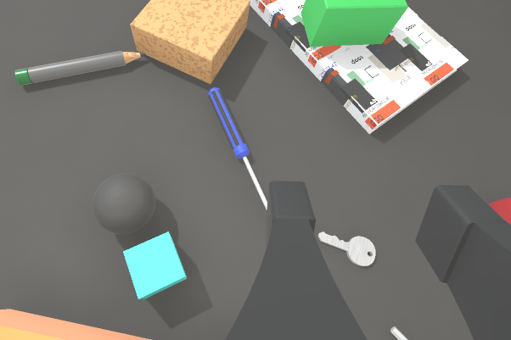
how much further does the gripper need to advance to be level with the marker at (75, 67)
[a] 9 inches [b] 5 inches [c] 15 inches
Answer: a
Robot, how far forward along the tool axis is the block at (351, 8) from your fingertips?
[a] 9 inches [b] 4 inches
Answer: a
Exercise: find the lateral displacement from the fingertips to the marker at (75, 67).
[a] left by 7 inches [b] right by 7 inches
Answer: a
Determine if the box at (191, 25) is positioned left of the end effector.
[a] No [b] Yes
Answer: b
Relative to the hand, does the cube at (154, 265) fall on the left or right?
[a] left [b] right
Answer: a
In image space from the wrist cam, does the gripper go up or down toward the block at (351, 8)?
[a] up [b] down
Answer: a
